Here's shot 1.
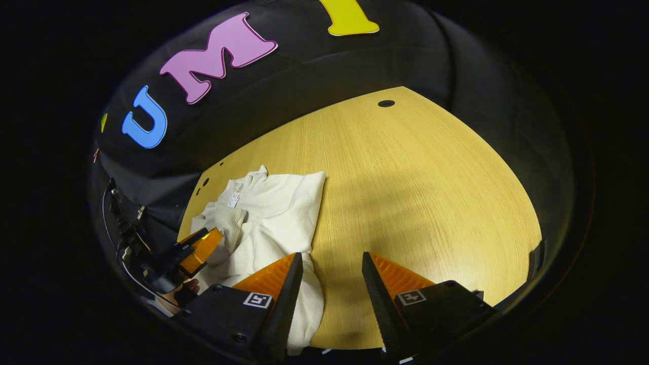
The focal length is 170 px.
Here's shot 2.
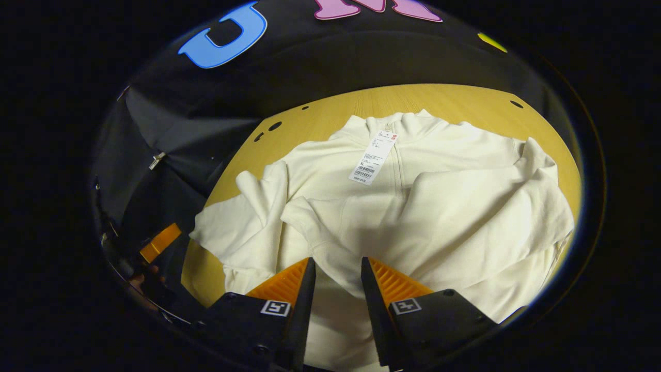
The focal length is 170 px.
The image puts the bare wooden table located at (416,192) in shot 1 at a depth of 24.5cm.
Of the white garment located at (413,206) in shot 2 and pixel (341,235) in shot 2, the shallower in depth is the white garment located at (413,206) in shot 2.
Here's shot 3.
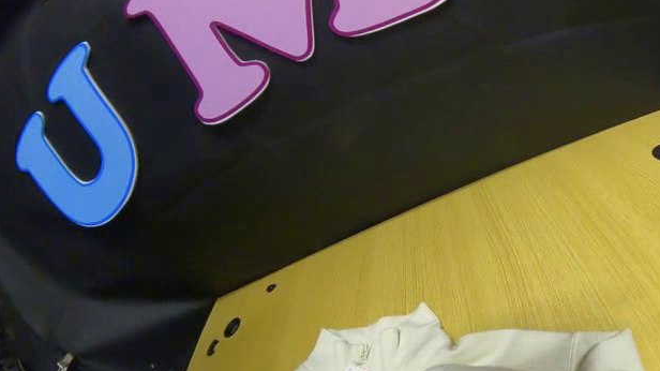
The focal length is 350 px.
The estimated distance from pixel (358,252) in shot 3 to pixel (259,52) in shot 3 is 40.7cm.
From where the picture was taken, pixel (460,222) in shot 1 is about 18.1cm away.
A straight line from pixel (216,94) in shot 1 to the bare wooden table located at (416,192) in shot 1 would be 65.0cm long.
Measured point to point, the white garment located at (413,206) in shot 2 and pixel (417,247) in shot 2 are 4.5cm apart.
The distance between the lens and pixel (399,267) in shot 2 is 13.1cm.
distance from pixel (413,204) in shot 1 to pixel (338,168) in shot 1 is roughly 18.2cm
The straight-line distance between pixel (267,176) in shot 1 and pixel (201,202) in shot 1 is 43.5cm.
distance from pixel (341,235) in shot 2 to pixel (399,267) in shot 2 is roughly 7.7cm
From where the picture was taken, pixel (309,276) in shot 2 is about 10.7cm away.
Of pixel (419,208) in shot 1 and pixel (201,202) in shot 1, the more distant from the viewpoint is pixel (201,202) in shot 1.
